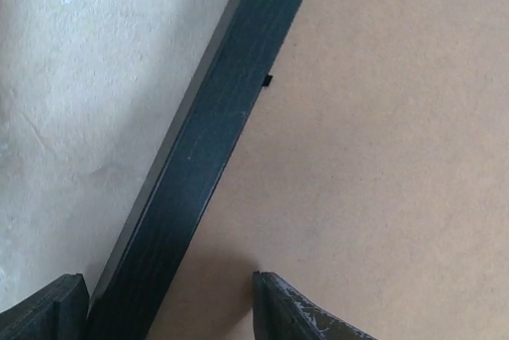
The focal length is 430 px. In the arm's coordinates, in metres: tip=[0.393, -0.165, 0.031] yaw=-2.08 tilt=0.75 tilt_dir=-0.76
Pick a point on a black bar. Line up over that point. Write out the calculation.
Black bar: pixel (256, 19)
Spot straight below the gripper: (172, 283)
Offset right in the image ~ 0.026 m
Offset up in the image ~ 0.087 m
Image right, in the arm's axes = (cos(yaw), sin(yaw)) = (cos(-2.08), sin(-2.08)) = (-0.487, -0.873)
Image up, in the arm's axes = (-sin(yaw), cos(yaw)) = (0.873, -0.487)
Move = offset right * image right + offset up * image up = 0.026 * (-0.487, -0.873) + 0.087 * (0.873, -0.487) = (0.063, -0.065) m
Target = tip + move = (0.393, -0.165) + (0.063, -0.065) = (0.456, -0.230) m
Length of the move = sqrt(0.063**2 + (-0.065)**2) = 0.091 m
Lined up before the move (within 0.02 m)? 0.091 >= 0.02, so no
